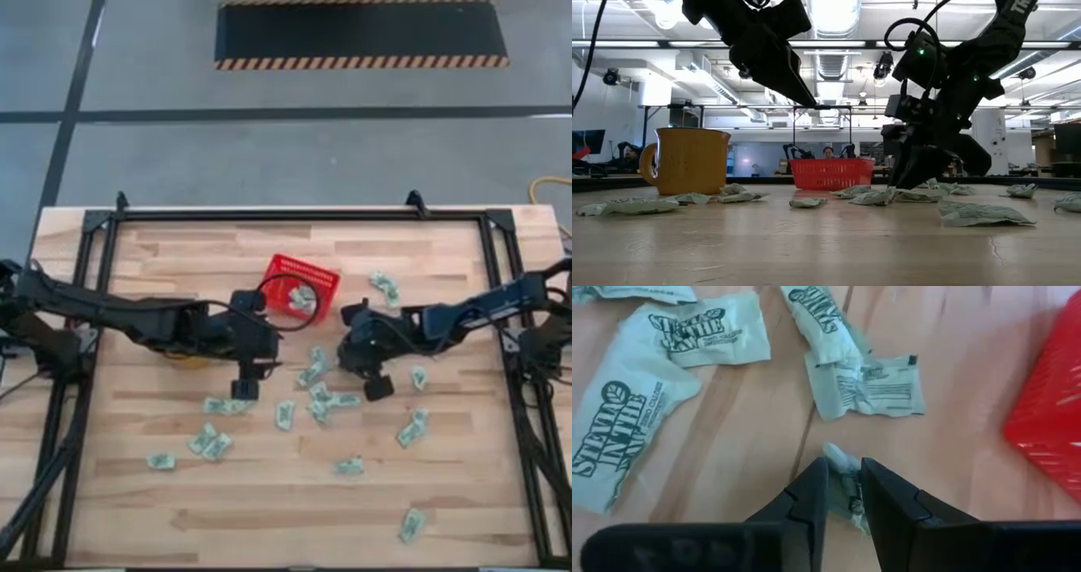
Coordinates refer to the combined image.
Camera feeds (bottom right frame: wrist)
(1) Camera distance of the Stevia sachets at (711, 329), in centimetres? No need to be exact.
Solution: 11 centimetres from the camera.
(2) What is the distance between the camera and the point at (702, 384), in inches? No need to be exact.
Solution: Depth: 4 inches.
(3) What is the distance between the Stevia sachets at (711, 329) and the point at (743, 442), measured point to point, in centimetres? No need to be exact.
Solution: Straight line: 5 centimetres.
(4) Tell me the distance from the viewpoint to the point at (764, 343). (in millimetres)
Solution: The point at (764, 343) sits about 110 millimetres away.
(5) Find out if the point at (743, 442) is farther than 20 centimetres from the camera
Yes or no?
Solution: no
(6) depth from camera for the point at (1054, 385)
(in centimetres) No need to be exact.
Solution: Its depth is about 12 centimetres.
